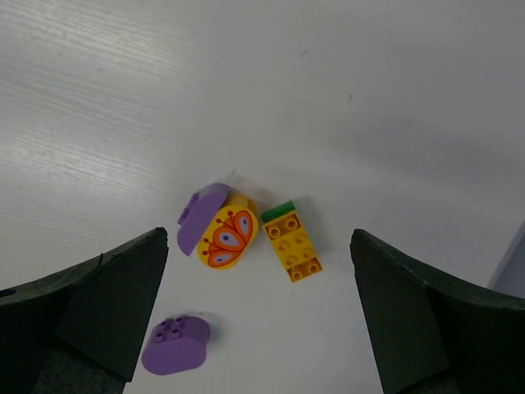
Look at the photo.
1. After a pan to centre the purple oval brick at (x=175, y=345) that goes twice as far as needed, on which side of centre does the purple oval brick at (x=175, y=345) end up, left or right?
Right.
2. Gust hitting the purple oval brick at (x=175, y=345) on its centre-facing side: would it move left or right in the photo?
Left.
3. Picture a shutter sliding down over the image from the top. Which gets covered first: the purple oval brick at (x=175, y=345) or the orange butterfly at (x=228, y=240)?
The orange butterfly.
